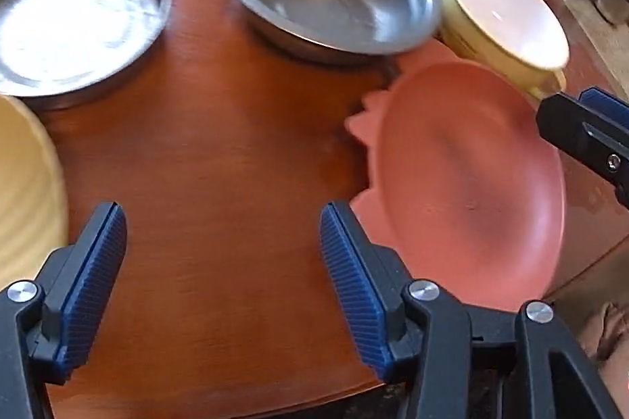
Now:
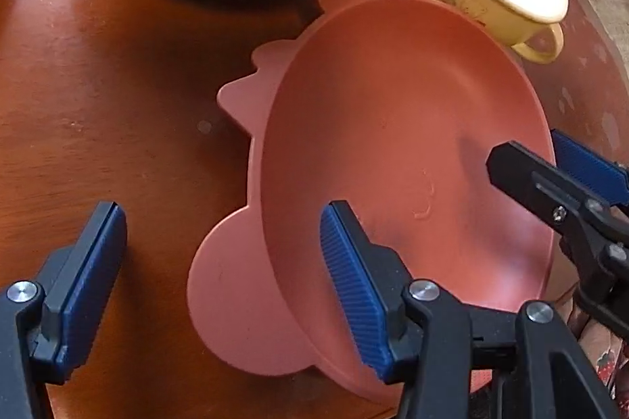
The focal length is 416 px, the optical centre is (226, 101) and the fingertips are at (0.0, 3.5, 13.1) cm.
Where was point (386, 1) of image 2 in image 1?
[444, 63]
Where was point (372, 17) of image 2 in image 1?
[436, 75]
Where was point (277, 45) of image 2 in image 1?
[377, 94]
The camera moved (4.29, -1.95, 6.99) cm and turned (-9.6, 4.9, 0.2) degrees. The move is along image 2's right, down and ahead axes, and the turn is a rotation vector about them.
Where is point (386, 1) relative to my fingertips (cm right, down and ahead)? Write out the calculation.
Same point in image 1: (444, 63)
Lens distortion: too large to triangulate
Depth ≈ 15.1 cm
Right of the camera ≈ 6.3 cm
Down from the camera ≈ -4.0 cm
From the fingertips = (right, down, depth) − fingertips = (6.3, -4.0, 15.1) − (0.0, 3.5, 13.1) = (6.3, -7.5, 2.0) cm
Would the fingertips close on that exact spot? no
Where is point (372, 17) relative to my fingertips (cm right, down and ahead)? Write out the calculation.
Same point in image 1: (436, 75)
Lens distortion: too large to triangulate
Depth ≈ 15.0 cm
Right of the camera ≈ 5.6 cm
Down from the camera ≈ -3.2 cm
From the fingertips = (right, down, depth) − fingertips = (5.6, -3.2, 15.0) − (0.0, 3.5, 13.1) = (5.6, -6.7, 1.9) cm
Would the fingertips close on that exact spot? no
